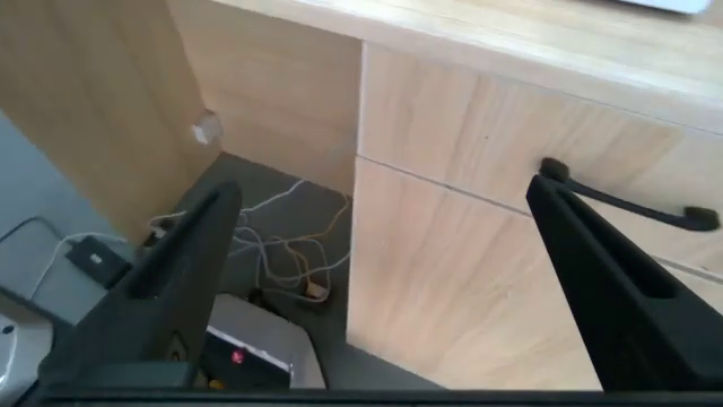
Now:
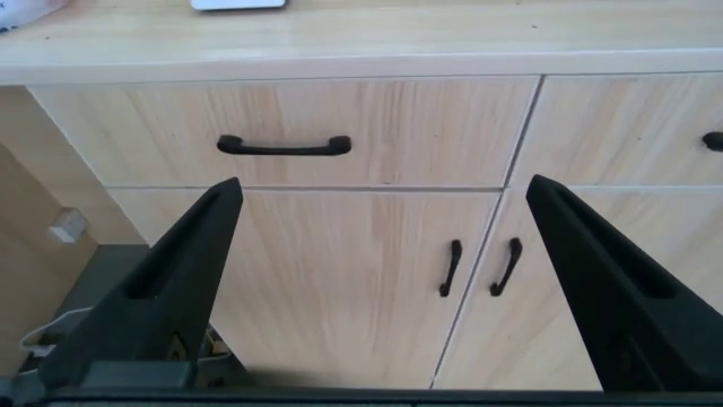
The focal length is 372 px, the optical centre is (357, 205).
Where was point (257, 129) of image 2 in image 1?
[602, 166]
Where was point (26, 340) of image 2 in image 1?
[153, 222]
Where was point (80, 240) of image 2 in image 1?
[212, 143]
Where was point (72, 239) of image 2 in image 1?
[206, 140]
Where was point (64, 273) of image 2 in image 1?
[192, 170]
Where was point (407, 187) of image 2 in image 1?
[713, 273]
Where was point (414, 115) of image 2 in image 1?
out of view
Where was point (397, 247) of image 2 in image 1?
hidden
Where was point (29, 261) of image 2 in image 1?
[171, 153]
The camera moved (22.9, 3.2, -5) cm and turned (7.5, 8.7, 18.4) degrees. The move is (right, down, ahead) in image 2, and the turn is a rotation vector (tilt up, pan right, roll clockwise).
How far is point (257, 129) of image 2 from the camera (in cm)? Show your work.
Same point in image 1: (602, 166)
Lens distortion: small
Without the rotation = (602, 166) rotated by (-7.5, -8.7, -18.4) degrees = (511, 155)
Shift in x = 511 - 257 = 254 px
Pixels from centre = 511 - 357 = 154 px
Depth = (focal length · move right - pixels from centre · move ahead) / shift = (372 · 22.9 - 154 · (-5)) / 254 = (8518.8 - (-770)) / 254 = 9288.8 / 254 = 36.6 cm
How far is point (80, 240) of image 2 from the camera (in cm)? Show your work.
Same point in image 1: (212, 143)
Lens distortion: small
Without the rotation = (212, 143) rotated by (-7.5, -8.7, -18.4) degrees = (139, 250)
Shift in x = 139 - 80 = 59 px
Pixels from centre = 139 - 357 = -218 px
Depth = (focal length · move right - pixels from centre · move ahead) / shift = (372 · 22.9 - (-218) · (-5)) / 59 = (8518.8 - 1090) / 59 = 7428.8 / 59 = 125.9 cm
